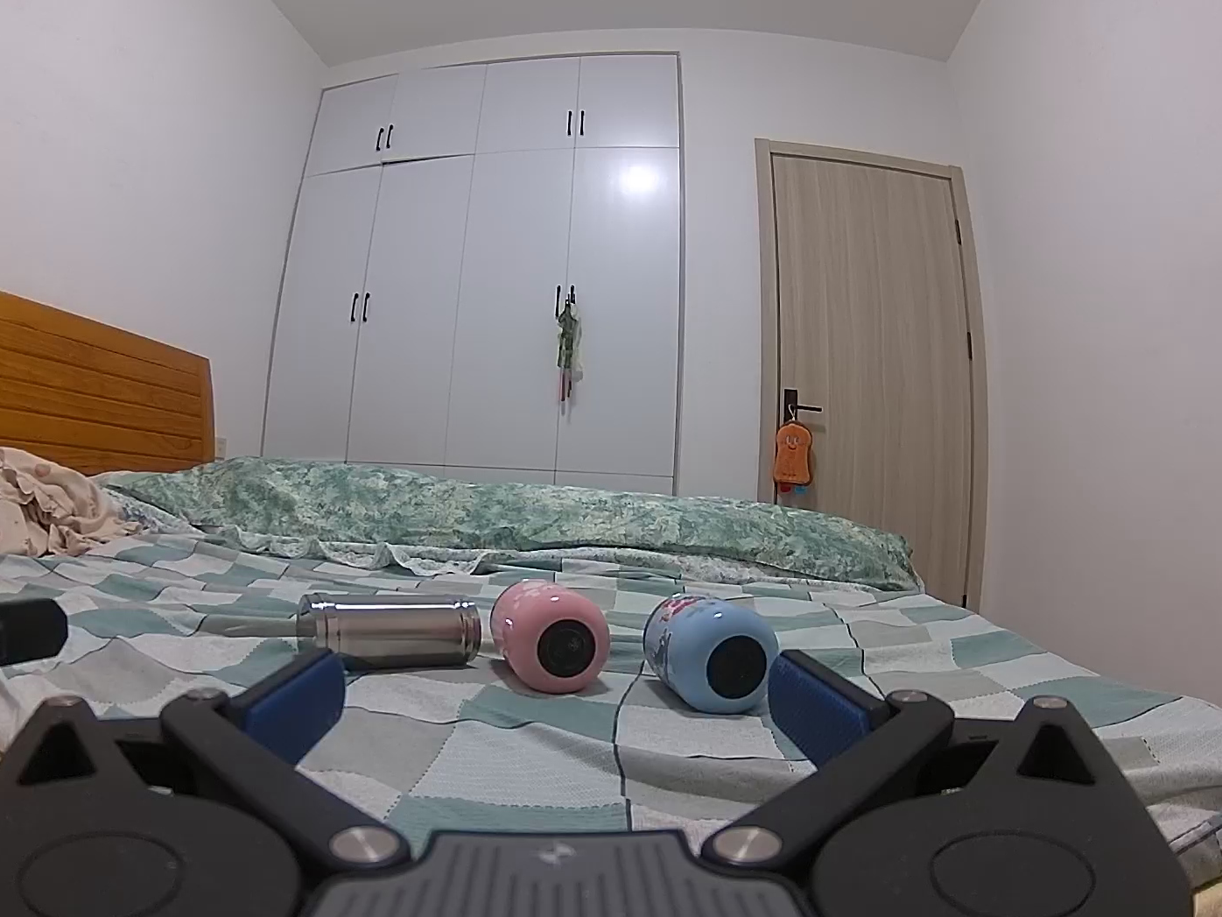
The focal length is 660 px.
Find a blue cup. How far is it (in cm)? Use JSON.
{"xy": [715, 652], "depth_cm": 42.3}
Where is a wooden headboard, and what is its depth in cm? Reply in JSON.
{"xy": [142, 410], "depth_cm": 173.5}
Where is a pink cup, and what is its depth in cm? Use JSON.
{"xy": [550, 631], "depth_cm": 47.0}
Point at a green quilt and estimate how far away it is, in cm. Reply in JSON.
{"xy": [297, 509], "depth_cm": 126.8}
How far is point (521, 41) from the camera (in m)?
2.416
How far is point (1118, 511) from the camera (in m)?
1.273
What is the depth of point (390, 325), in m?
2.456
